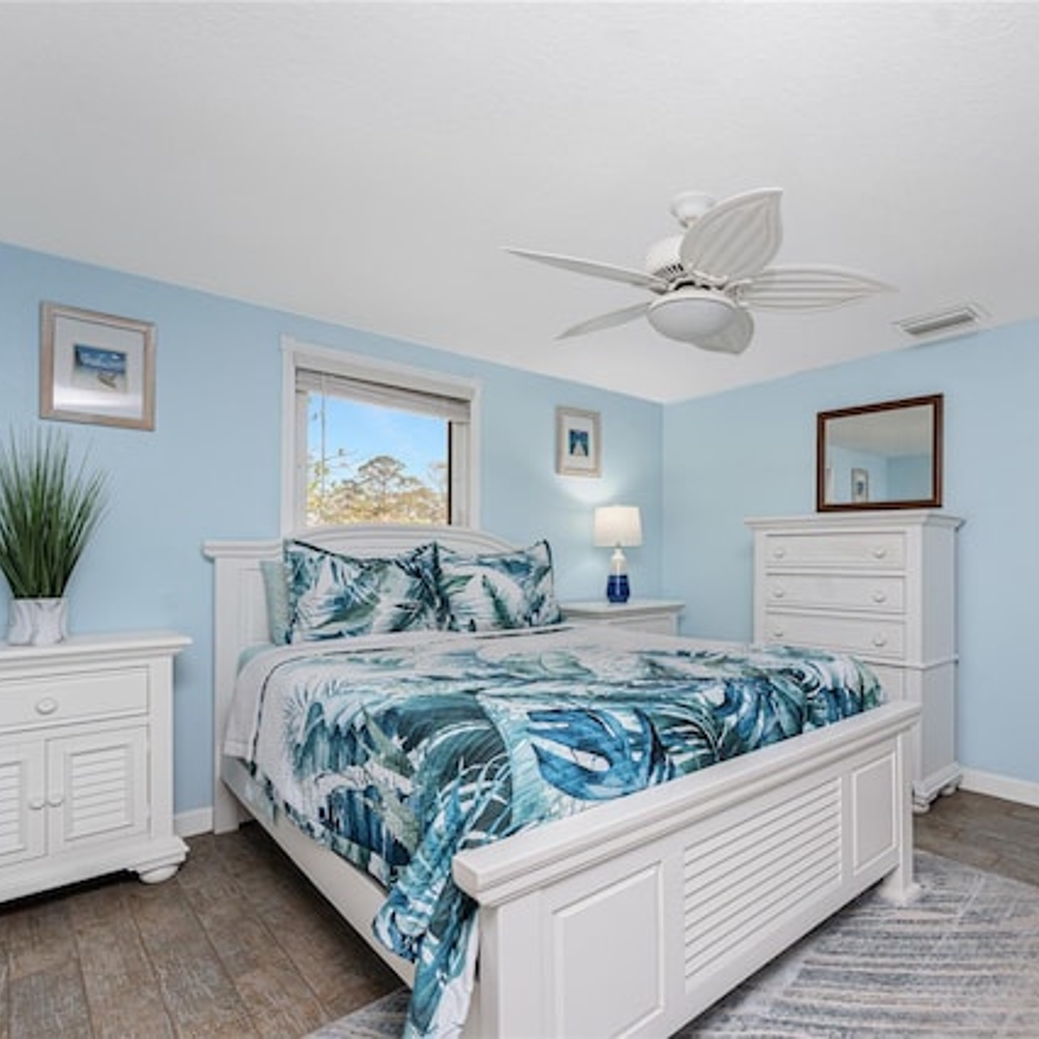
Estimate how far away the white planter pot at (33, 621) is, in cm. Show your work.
Opposite edges: (9, 623), (67, 623)
Actual size ~ 19.7 cm
Apparent size = 67 - 9 = 58 px
Focal length ~ 690 px
Depth = focal length * actual size / apparent size = 690 * 19.7 / 58 = 234.4 cm
